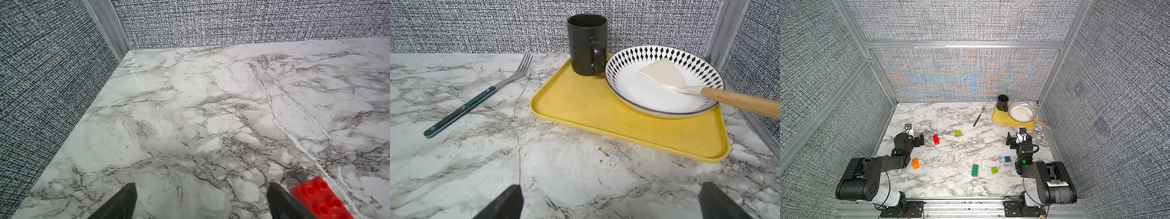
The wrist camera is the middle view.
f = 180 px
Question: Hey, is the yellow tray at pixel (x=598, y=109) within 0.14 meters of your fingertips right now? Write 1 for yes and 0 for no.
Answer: 0

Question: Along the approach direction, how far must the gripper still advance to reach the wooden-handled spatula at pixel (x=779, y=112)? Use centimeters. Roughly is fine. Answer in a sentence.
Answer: Depth-wise, along the approach, the wooden-handled spatula at pixel (x=779, y=112) lies in front of the fingers by 10 centimeters.

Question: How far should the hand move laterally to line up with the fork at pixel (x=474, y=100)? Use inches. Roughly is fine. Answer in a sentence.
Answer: Compared with the fingertips, the fork at pixel (x=474, y=100) sits off to the side by 9 inches left.

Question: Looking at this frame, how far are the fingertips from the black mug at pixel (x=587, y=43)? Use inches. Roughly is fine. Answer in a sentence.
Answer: The straight-line distance between the gripper tips and the black mug at pixel (x=587, y=43) is 11 inches.

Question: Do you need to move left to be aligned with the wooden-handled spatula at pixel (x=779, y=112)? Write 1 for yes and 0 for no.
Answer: 0

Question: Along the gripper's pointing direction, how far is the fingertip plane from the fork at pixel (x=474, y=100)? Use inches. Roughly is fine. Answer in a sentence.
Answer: The fingertips would draw level with the fork at pixel (x=474, y=100) after a forward move of 8 inches.

